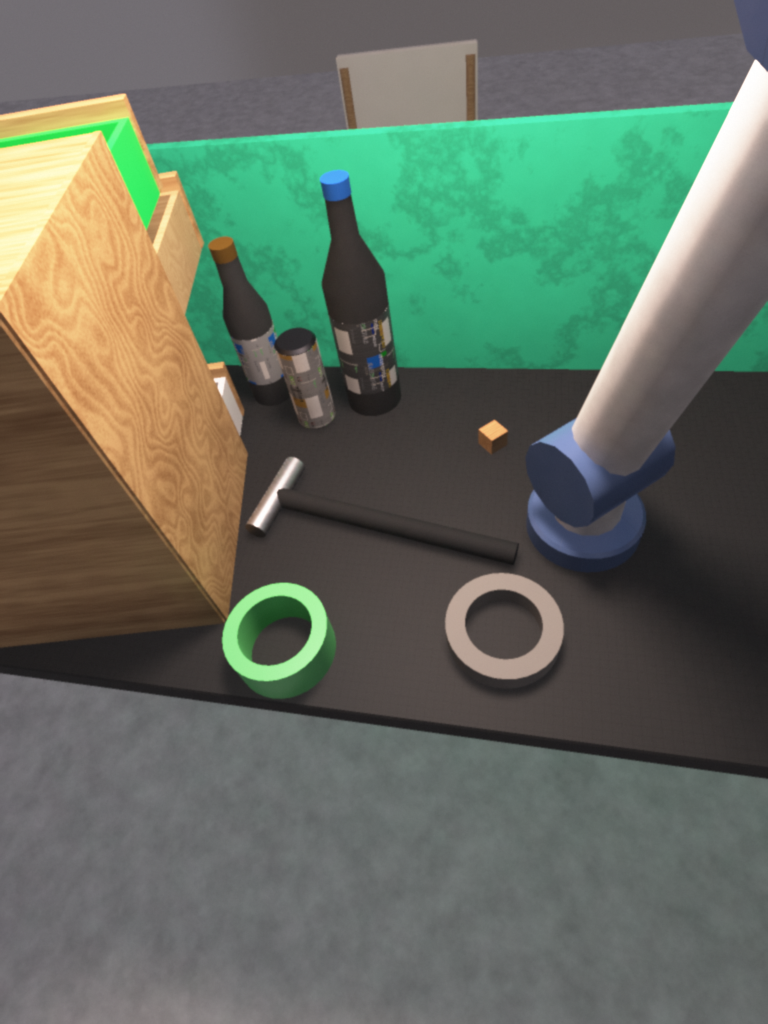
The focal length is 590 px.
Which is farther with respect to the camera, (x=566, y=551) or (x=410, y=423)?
(x=410, y=423)

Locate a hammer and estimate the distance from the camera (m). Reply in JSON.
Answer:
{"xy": [369, 519], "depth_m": 0.688}

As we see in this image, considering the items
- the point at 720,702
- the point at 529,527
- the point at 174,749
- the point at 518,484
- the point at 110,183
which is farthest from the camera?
the point at 174,749

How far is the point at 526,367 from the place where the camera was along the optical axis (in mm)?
1117

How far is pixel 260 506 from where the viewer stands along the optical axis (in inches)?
28.22

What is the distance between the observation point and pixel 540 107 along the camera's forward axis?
3.415 meters

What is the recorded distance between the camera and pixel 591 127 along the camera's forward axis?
0.786 meters

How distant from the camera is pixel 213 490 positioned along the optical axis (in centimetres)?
66.2

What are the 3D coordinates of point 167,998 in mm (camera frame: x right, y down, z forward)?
(-420, 943, 1150)

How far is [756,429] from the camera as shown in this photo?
2.377ft

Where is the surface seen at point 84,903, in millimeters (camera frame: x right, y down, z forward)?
(-639, 835, 1266)

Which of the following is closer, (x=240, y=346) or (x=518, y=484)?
(x=518, y=484)

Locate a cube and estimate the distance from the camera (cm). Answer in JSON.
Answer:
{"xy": [493, 437], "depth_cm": 73.7}

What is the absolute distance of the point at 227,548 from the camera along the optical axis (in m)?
0.685

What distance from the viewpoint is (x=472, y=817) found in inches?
50.04

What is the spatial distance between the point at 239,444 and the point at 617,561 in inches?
19.01

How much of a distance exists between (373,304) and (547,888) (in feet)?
3.784

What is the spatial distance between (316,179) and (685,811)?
137.9 cm

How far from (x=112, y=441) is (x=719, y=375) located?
0.744m
